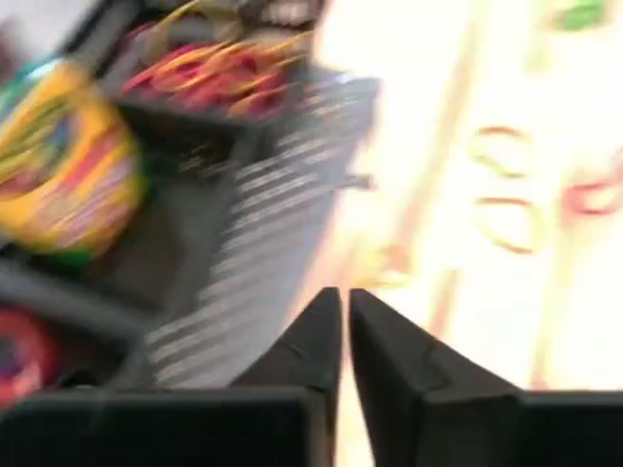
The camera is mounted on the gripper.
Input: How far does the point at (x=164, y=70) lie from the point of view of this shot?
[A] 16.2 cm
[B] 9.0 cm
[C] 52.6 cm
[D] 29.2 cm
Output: [D]
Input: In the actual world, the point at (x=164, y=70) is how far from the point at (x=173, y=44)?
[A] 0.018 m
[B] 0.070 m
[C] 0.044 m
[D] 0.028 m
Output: [D]
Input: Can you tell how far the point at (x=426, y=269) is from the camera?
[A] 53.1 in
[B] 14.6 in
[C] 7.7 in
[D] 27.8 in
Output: [B]
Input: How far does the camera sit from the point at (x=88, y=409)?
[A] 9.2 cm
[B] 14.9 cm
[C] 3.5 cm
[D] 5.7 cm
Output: [C]
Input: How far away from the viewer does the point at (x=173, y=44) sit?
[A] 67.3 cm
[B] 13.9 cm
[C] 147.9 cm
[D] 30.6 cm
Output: [D]
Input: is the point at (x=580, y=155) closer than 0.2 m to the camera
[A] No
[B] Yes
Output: [A]
